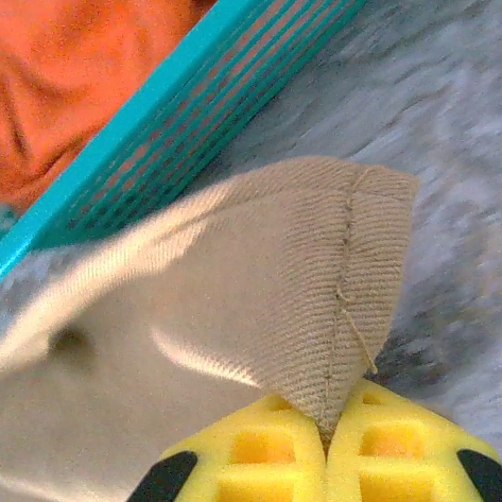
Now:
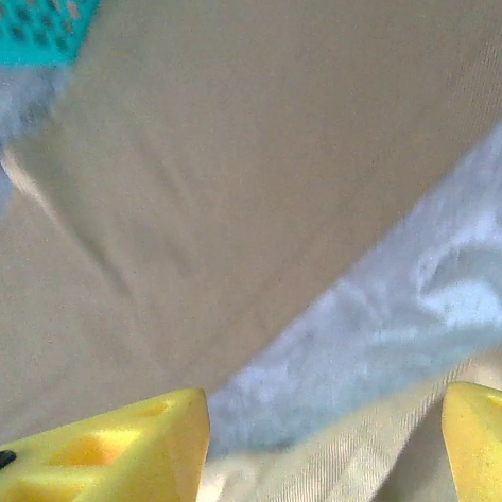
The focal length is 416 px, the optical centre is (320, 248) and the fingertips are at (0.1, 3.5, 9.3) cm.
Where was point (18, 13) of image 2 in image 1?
[99, 210]
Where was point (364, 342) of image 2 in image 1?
out of view
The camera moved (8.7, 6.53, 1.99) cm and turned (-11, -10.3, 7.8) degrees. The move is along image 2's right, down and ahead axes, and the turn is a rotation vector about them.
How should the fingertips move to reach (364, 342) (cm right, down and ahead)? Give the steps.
Match in image 1: out of view, so can't triangulate
Depth ~ 20.0 cm
Right of the camera = (x - centre x) * depth / focal length = (364 - 320) * 20.0 / 416 = 2.1 cm
Down from the camera = (y - centre y) * depth / focal length = (342 - 248) * 20.0 / 416 = 4.5 cm
From the fingertips = (right, down, depth) - fingertips = (2.1, 4.5, 20.0) - (0.1, 3.5, 9.3) = (2.0, 1.0, 10.7) cm
Would closing now pinch that exact spot? no
